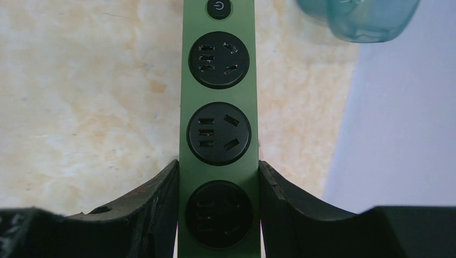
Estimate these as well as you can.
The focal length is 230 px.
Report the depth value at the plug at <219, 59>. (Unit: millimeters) Approx. 133mm.
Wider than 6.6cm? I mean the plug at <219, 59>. No.
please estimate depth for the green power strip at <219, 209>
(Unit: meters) Approx. 0.117m.
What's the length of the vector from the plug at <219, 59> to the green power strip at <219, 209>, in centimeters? Approx. 8.2cm.
